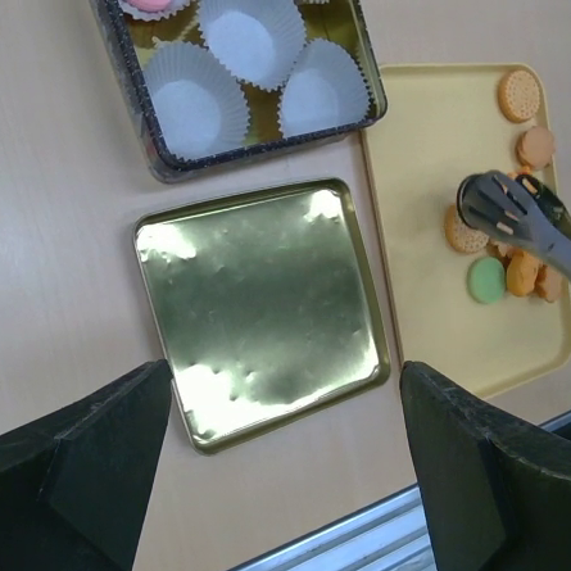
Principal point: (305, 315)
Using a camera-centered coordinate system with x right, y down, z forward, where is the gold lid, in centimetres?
[-3.1, -0.4, 38.3]

